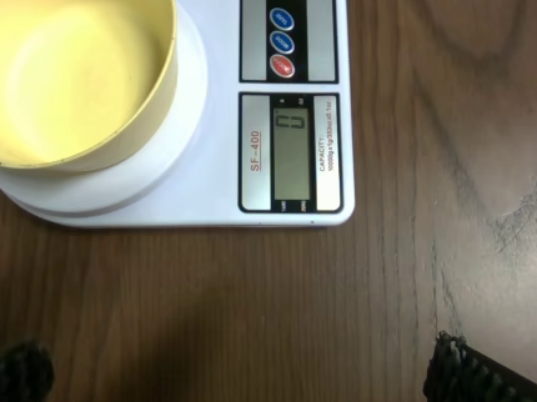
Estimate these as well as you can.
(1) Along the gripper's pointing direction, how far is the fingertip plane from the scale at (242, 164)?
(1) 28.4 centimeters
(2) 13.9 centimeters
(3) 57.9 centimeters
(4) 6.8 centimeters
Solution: 2
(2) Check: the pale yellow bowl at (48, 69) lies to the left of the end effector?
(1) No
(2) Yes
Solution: 2
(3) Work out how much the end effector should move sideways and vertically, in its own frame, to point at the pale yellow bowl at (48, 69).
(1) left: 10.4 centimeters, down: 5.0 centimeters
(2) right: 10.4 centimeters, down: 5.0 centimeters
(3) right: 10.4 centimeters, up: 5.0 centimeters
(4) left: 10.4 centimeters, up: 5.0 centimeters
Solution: 4
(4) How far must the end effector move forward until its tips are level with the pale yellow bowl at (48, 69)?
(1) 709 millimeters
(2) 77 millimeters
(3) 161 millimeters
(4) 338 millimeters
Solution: 3
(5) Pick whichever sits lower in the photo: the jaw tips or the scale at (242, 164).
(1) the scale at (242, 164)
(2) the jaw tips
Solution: 2
